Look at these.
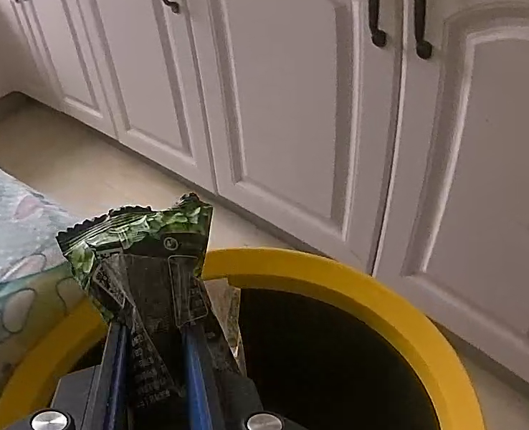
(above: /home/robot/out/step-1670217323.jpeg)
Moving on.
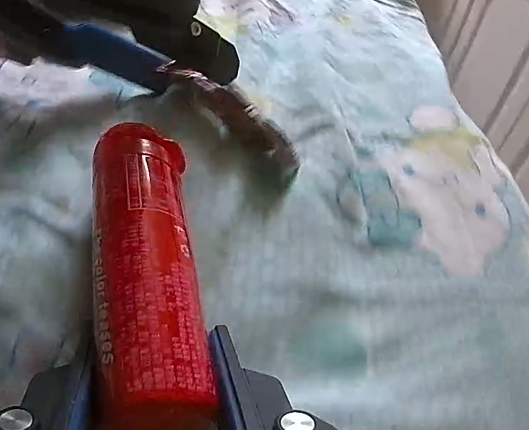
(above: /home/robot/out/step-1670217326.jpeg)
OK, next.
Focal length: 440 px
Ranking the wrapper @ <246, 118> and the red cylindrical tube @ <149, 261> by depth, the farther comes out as the wrapper.
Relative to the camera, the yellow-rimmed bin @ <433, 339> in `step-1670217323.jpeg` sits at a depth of 24.7 cm.
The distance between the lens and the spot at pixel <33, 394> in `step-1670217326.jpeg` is 7.9 cm.
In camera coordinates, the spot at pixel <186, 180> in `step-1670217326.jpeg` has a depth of 16.7 cm.
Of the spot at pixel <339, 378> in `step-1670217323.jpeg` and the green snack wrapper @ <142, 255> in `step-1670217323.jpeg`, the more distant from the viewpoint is the spot at pixel <339, 378> in `step-1670217323.jpeg`.
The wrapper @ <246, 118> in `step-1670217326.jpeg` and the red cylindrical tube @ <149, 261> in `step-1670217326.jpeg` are 9.3 cm apart.
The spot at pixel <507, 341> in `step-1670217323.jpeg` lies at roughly 62.5 cm from the camera.
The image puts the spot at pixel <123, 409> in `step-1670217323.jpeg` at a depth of 8.5 cm.
